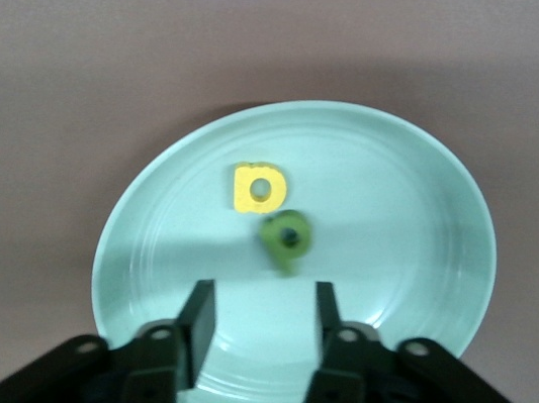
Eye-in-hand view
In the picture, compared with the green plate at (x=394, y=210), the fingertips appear lower.
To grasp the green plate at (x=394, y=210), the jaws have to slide right.
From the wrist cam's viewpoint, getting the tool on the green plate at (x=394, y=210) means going up.
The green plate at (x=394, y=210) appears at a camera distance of 8.1 inches.
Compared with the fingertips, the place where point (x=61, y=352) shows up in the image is lower.
